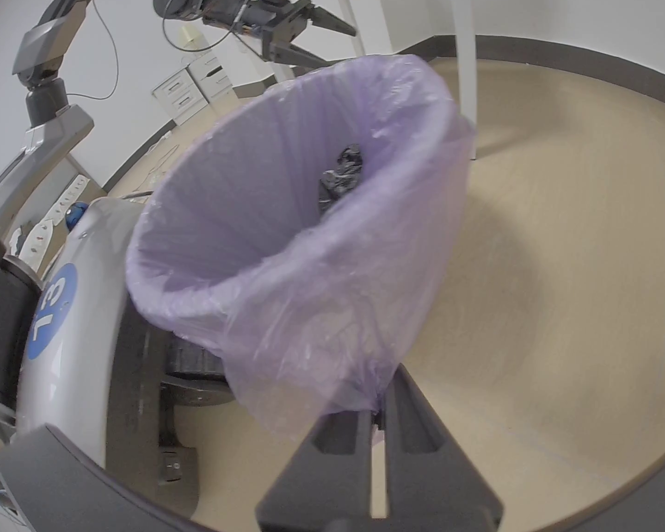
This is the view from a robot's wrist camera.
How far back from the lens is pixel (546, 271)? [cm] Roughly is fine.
Roughly 22 centimetres
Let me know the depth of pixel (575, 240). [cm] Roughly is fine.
Roughly 22 centimetres
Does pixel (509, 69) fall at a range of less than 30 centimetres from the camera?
No
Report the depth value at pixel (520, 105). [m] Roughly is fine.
Roughly 0.38 metres
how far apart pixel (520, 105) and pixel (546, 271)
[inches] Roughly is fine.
Roughly 18 inches
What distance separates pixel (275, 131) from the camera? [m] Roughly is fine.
Roughly 0.22 metres
